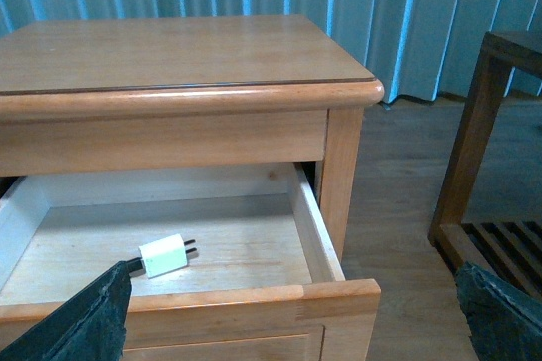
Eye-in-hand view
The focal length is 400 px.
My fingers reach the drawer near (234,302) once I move 23 millimeters left, 140 millimeters down and 120 millimeters forward.
